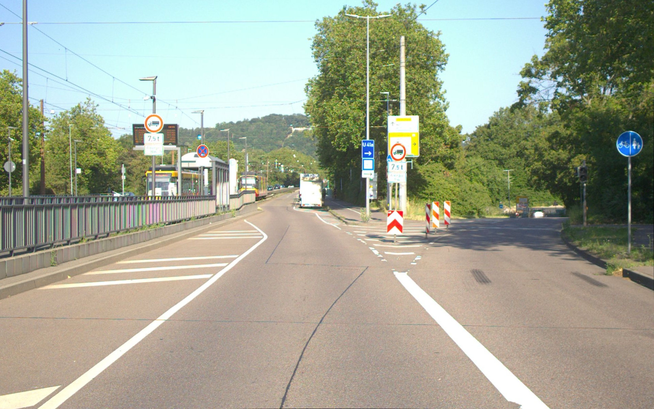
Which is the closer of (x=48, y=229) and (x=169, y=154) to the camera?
(x=48, y=229)

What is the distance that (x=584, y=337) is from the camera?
13.1 meters

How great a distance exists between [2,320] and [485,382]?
6647mm

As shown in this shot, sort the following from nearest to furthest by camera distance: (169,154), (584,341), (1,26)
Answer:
(584,341)
(1,26)
(169,154)

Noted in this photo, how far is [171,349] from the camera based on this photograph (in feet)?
37.7

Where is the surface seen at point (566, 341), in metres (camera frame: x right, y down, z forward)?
(2.65, 1.53, 12.76)

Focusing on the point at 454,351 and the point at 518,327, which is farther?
the point at 518,327

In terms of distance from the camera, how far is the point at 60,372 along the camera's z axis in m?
10.1

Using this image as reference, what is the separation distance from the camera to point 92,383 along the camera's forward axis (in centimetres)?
944

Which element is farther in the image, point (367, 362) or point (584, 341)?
point (584, 341)

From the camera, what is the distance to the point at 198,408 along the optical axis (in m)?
8.37

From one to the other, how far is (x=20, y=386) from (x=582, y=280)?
15.3m

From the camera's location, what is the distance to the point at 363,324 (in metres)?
14.1

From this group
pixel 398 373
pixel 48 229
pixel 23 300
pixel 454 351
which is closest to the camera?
pixel 398 373

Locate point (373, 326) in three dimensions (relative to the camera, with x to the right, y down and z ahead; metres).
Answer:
(0.58, 1.48, 13.87)

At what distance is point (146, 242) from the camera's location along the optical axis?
3065 cm

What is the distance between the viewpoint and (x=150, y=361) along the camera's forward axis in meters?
10.7

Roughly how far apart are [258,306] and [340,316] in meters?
1.56

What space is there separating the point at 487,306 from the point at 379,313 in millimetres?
2268

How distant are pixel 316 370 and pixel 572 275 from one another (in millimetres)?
14401

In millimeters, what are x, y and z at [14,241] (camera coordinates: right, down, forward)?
(-4897, 650, 18437)

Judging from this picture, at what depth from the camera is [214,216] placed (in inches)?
1991

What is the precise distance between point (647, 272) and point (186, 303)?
33.3ft
